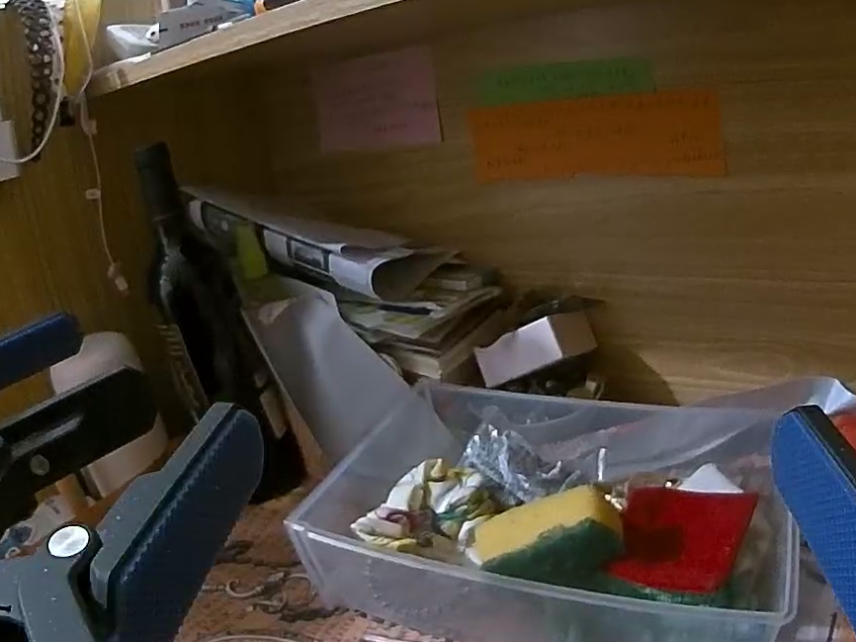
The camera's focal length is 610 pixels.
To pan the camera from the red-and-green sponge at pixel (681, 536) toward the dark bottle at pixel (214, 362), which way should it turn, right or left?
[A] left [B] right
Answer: [A]
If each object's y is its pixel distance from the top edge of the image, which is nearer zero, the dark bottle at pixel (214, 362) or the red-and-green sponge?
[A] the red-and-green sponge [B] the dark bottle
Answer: [B]
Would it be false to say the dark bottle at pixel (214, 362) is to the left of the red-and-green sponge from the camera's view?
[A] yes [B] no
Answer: [B]
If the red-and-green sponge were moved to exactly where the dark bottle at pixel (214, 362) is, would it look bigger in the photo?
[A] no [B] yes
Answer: [A]
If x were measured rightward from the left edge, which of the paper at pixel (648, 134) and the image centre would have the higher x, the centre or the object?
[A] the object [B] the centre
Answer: [A]
